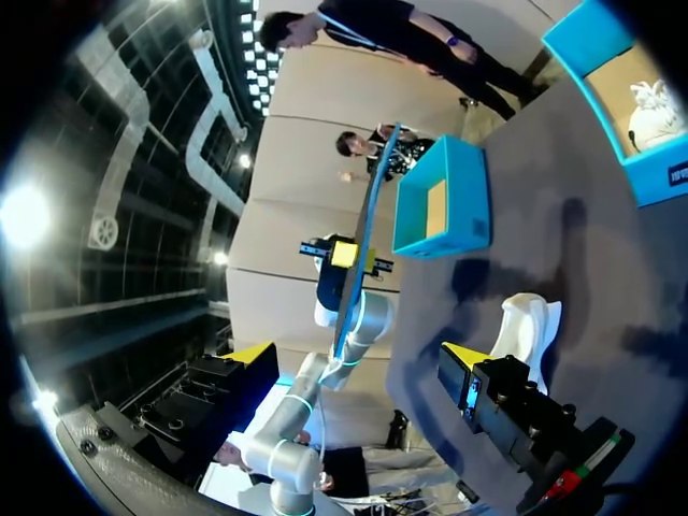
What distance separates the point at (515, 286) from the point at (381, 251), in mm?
1543 mm.
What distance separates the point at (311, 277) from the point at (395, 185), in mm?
1114 mm.
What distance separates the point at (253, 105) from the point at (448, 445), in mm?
6665 mm.
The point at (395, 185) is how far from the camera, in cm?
197.7 cm.
